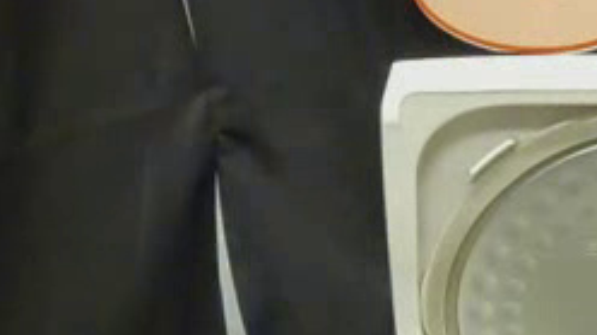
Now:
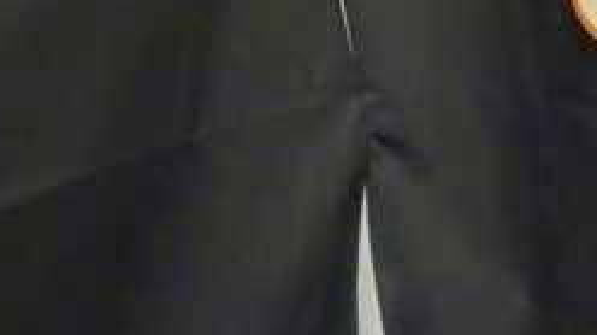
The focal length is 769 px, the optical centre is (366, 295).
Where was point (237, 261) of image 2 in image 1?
[75, 269]
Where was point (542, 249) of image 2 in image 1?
hidden
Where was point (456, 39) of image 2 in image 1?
[297, 31]
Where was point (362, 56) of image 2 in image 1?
[206, 52]
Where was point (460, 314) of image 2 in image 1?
[320, 306]
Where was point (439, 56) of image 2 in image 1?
[281, 49]
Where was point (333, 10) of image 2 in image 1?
[176, 7]
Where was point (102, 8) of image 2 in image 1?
out of view
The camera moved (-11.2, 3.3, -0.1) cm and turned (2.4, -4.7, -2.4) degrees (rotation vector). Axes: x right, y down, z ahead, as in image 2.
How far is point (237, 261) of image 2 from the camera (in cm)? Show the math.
Match in image 1: (75, 269)
Lens distortion: too large to triangulate
Depth by eye ≈ 83.6 cm
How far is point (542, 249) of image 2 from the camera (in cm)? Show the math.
Match in image 1: hidden, so can't triangulate
Depth by eye ≈ 102.6 cm
